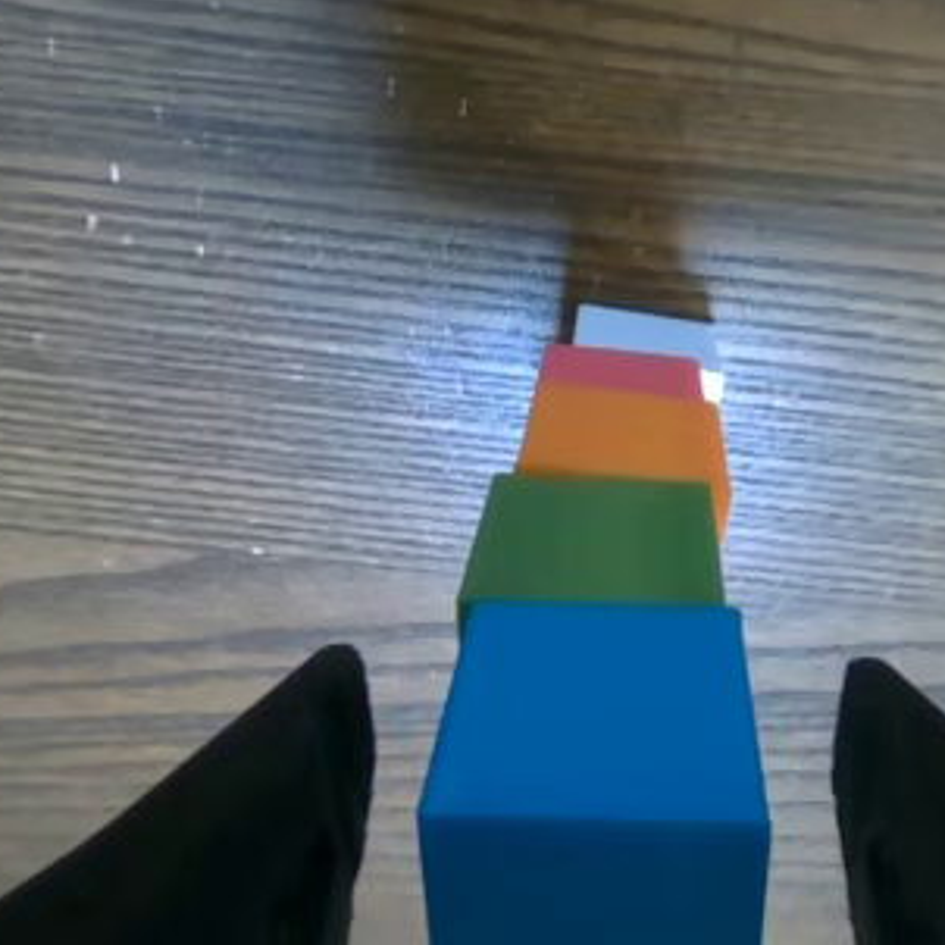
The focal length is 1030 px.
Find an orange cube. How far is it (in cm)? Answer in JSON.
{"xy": [627, 433], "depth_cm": 13.1}
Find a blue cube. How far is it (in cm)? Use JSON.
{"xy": [592, 818], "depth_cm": 7.2}
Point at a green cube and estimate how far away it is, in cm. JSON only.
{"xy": [586, 539], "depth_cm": 10.6}
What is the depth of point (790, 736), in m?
0.23
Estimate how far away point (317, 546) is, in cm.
21.5
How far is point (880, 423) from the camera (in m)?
0.20
